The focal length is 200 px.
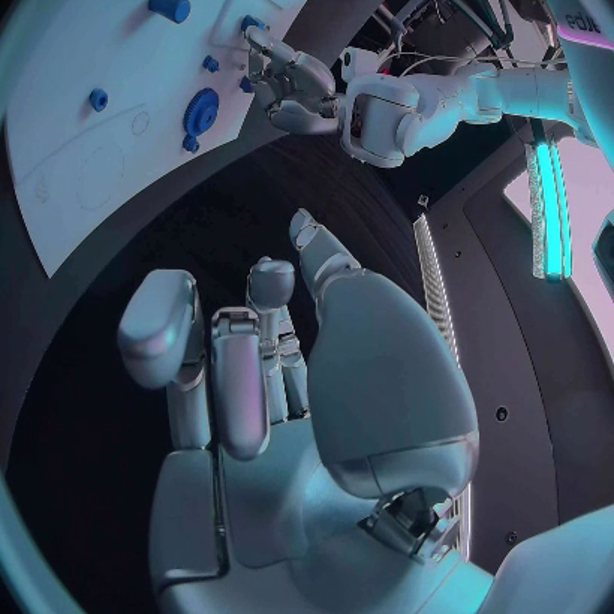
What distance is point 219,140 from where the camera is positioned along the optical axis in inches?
12.41

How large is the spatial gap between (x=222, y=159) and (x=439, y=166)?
3127 mm

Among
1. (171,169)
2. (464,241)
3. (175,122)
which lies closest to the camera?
(175,122)

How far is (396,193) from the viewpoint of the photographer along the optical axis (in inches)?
105.36

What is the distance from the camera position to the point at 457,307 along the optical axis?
148.4 centimetres

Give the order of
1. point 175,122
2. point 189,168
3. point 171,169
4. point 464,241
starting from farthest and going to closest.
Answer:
1. point 464,241
2. point 189,168
3. point 171,169
4. point 175,122

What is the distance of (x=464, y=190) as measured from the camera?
204.6 centimetres

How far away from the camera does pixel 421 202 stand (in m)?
2.57

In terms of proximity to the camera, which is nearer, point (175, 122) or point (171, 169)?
point (175, 122)

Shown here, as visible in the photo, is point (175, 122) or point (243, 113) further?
point (243, 113)

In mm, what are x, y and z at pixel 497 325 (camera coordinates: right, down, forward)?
(1397, 124, 1076)

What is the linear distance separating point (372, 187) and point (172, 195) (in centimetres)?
232.1

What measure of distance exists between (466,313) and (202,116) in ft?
6.24

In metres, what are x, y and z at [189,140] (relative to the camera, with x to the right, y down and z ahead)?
(-0.174, -0.191, 0.227)

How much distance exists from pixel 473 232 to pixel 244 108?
2.35m

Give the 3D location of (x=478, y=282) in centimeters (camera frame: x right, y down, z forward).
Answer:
(150.9, -16.6, 138.5)

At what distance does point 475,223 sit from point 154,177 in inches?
102.08

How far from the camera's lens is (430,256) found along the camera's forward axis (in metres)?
2.10

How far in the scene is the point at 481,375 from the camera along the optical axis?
3.437 feet

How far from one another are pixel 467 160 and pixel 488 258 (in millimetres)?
1647

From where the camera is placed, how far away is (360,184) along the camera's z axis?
190.3 cm

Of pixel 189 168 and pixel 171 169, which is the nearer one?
pixel 171 169

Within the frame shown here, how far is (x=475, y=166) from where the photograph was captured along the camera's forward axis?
2.03 metres
